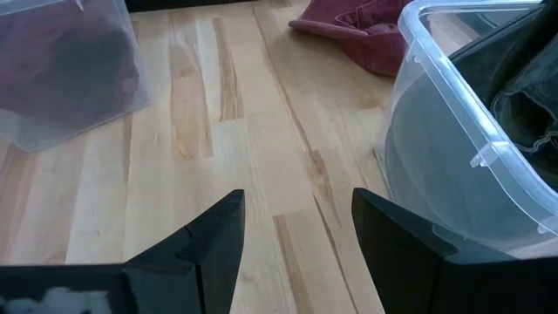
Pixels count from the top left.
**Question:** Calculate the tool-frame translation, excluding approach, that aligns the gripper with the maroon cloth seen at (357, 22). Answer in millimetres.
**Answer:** Go 111 millimetres to the right and 96 millimetres up.

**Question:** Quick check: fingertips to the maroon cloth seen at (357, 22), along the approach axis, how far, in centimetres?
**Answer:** 38 centimetres along the approach axis.

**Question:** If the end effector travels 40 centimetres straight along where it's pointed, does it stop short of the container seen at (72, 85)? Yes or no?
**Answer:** No.

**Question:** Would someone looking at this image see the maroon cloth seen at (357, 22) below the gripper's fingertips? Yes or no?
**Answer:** No.

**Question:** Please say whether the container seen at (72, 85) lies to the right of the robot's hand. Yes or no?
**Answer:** No.

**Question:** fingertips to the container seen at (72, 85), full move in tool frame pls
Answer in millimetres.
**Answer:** The TCP reaches the container seen at (72, 85) after a tool-frame translation of 210 millimetres to the left, 24 millimetres up and 185 millimetres forward.

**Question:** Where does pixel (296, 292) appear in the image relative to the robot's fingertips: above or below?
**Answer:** In the image, pixel (296, 292) is below the robot's fingertips.

